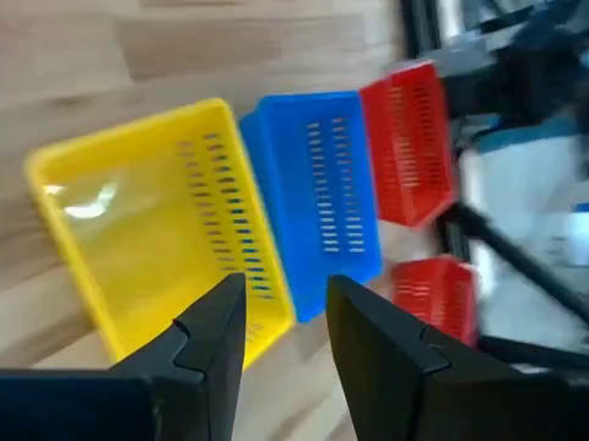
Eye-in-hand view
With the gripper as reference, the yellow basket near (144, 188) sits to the left.
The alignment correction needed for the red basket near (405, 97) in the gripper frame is 15.3 cm to the right and 3.8 cm up.
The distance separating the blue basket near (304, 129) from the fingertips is 26.2 cm.
